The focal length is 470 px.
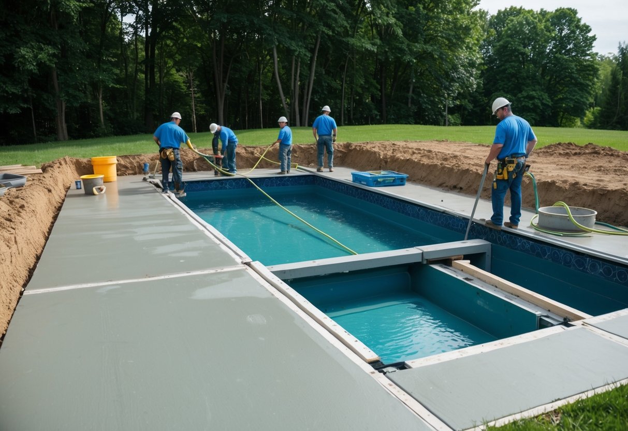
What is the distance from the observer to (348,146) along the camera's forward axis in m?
13.5

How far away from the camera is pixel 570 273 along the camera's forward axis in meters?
5.37

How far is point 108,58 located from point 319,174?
19.5 metres

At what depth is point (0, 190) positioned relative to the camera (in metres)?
7.20

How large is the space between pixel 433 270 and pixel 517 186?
155 centimetres

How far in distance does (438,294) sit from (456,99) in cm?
3126

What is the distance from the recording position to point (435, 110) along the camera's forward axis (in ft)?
106

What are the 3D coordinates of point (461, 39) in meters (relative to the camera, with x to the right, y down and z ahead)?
(9.32, -11.14, 29.70)

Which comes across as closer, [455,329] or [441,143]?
[455,329]

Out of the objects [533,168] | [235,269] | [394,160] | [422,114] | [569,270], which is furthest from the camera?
[422,114]

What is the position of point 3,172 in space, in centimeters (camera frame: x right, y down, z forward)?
(-597, -82, 901)

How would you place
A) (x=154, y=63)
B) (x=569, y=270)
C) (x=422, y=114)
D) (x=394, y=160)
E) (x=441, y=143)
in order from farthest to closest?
1. (x=422, y=114)
2. (x=154, y=63)
3. (x=441, y=143)
4. (x=394, y=160)
5. (x=569, y=270)

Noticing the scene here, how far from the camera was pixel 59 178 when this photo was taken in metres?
9.10

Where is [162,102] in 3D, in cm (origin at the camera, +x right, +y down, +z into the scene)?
(-924, -688, 2864)

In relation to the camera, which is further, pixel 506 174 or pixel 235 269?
pixel 506 174

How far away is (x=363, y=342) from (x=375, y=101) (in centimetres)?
3066

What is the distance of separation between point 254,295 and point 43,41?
19.4 metres

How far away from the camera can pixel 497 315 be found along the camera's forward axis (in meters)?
4.66

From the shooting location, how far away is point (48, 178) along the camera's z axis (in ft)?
27.5

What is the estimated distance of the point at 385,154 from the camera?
1194cm

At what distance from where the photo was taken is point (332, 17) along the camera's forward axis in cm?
2436

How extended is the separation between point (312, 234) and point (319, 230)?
251mm

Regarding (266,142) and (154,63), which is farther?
(154,63)
